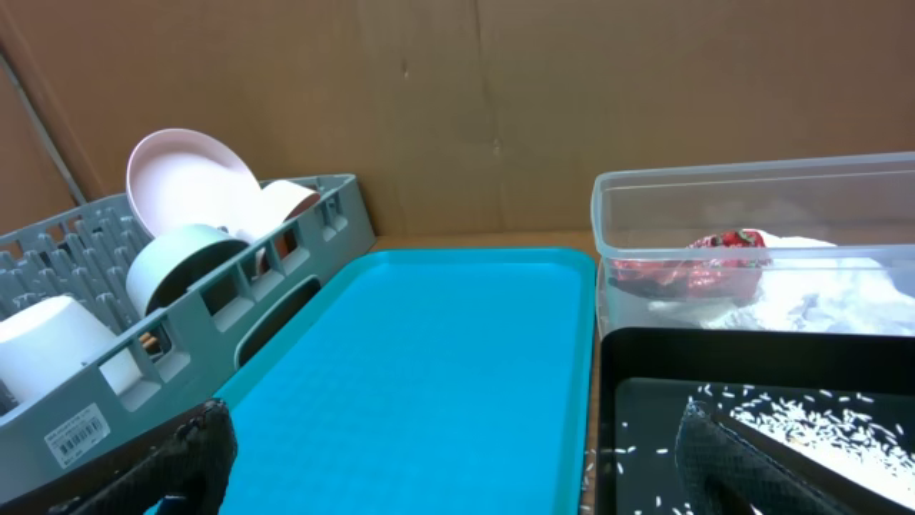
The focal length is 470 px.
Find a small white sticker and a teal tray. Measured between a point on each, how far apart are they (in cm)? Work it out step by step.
Small white sticker: at (77, 435), depth ≈ 29.3 cm
Teal tray: at (408, 399), depth ≈ 37.2 cm
Gap across the image ≈ 20.3 cm
Depth gap = 37.2 − 29.3 = 7.9 cm
Distance = √(gap across the image² + depth gap²) = √(20.3² + 7.9²) = 21.8 cm
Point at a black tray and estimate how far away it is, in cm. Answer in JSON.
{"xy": [659, 362], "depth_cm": 34.5}
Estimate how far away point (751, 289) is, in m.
0.31
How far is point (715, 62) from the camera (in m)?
0.49
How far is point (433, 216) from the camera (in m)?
0.66
